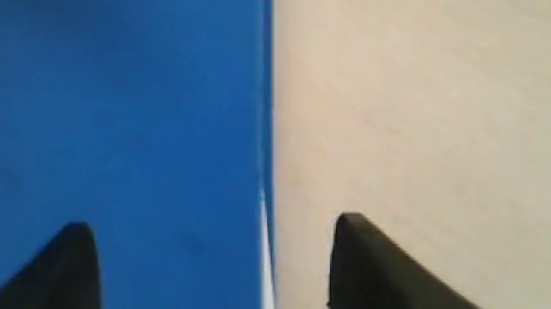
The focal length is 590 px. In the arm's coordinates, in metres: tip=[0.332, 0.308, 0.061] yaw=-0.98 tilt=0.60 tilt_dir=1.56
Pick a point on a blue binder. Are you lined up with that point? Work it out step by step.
Blue binder: at (79, 56)
Spot straight below the gripper: (313, 212)
Offset right in the picture: about -0.075 m
Offset up in the picture: about 0.047 m
Picture right, in the arm's axes = (cos(yaw), sin(yaw)) = (cos(-0.98), sin(-0.98)) = (0.557, -0.830)
Picture up, in the arm's axes = (-sin(yaw), cos(yaw)) = (0.830, 0.557)
Move = offset right * picture right + offset up * picture up = -0.075 * (0.557, -0.830) + 0.047 * (0.830, 0.557) = (-0.003, 0.088) m
Target = tip + move = (0.332, 0.308) + (-0.003, 0.088) = (0.329, 0.396) m
Distance to move = sqrt((-0.003)^2 + 0.088^2) = 0.088 m
Lined up (within 0.02 m)? 0.088 >= 0.02, so no
